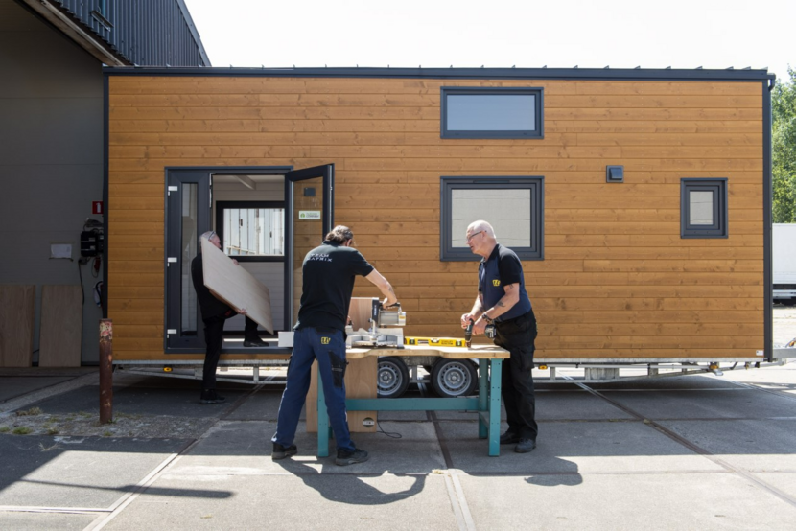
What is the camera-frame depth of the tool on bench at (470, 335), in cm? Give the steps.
Edge pixels: (471, 319), (467, 347)
True size across the line of sight ≈ 22.5 cm
Apparent size = √((471 - 467)² + (347 - 319)²) = 28 px
Focal length ≈ 650 px
Distance = focal length · true size / apparent size = 650 · 22.5 / 28 = 522.3 cm
